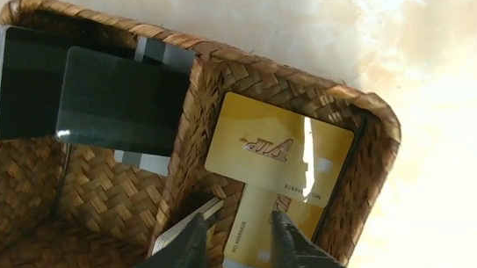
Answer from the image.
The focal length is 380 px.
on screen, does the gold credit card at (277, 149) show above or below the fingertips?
Above.
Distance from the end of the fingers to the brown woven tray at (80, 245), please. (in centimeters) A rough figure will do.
17 centimeters.
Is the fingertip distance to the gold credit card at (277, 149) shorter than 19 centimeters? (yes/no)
Yes.
